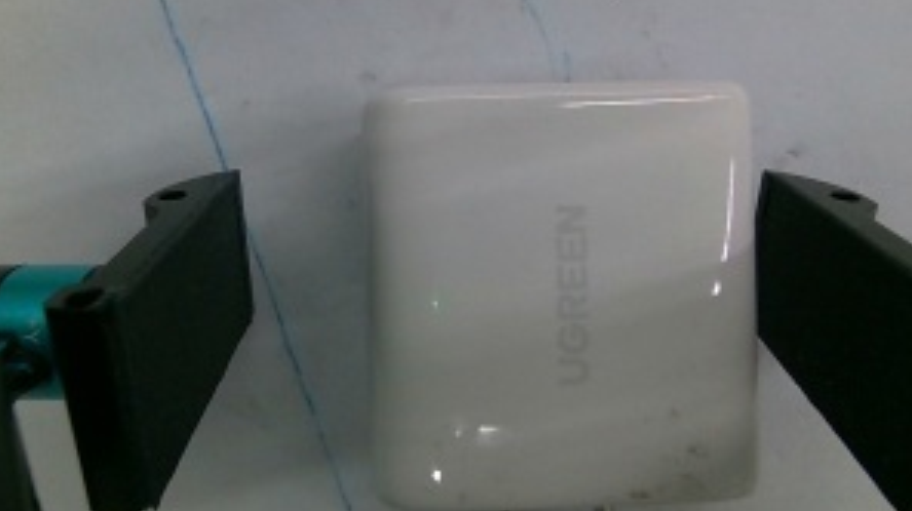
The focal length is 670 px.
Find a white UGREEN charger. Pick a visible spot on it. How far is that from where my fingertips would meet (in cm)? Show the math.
Where the fingertips would meet: pixel (498, 241), depth ≈ 11.2 cm
White UGREEN charger: pixel (562, 201), depth ≈ 7.8 cm
Ahead = object depth - fingertip depth = 7.8 - 11.2 = -3.4 cm
Right of the fingertips ≈ 0.4 cm
Down from the fingertips ≈ -0.7 cm
Total distance = sqrt(ahead^2 + right^2 + down^2) = sqrt((-3.4)^2 + 0.4^2 + (-0.7)^2) = 3.5 cm
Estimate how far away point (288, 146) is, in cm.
10.0
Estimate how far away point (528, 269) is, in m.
0.08
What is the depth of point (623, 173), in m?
0.08
